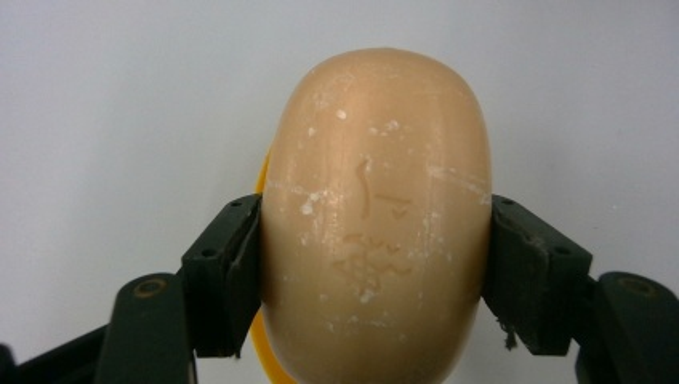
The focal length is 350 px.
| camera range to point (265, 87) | 196 millimetres. |
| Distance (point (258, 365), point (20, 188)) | 172 millimetres. |
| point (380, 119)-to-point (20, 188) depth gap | 124 millimetres. |
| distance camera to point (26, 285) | 189 millimetres. |
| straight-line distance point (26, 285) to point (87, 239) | 41 millimetres. |
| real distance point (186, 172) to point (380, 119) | 149 millimetres. |
